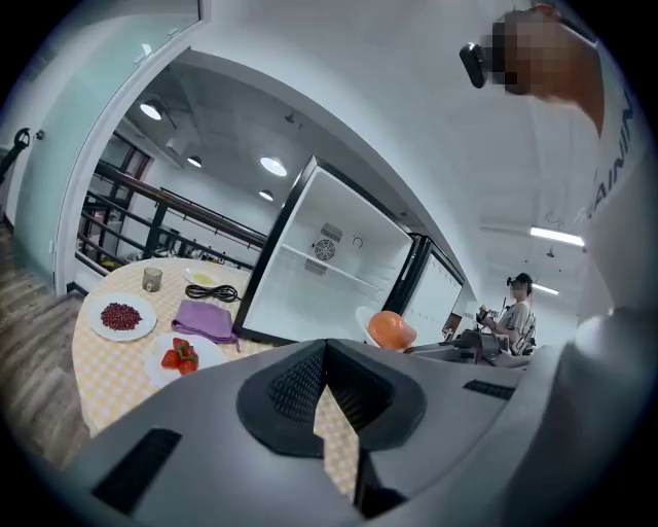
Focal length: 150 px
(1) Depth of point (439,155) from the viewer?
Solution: Point (439,155) sits about 1.54m away.
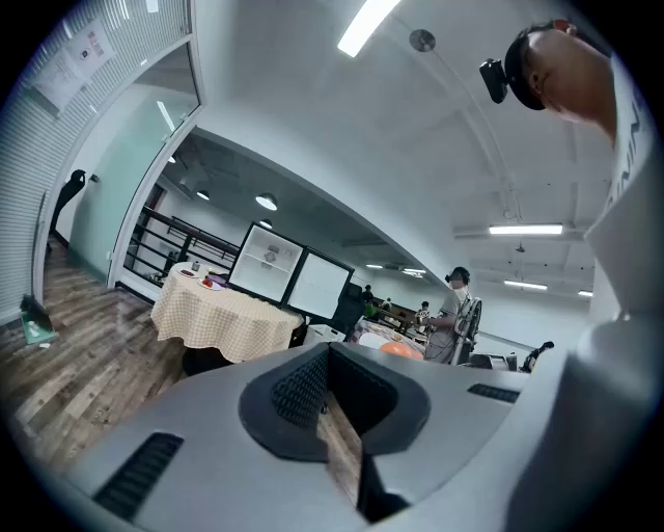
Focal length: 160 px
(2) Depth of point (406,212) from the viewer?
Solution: Point (406,212) sits about 2.45m away.
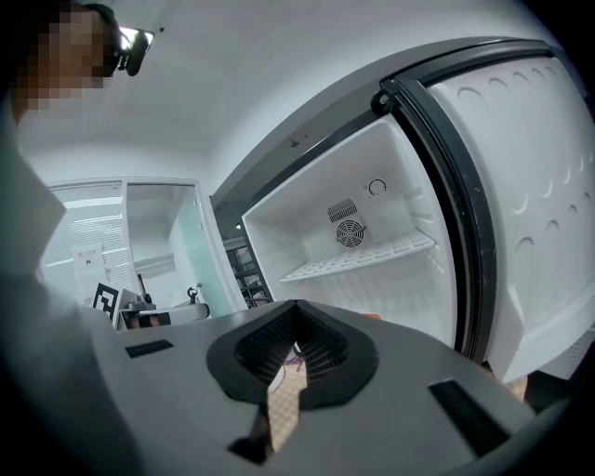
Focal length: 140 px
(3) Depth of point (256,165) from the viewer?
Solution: Point (256,165) sits about 1.41m away.
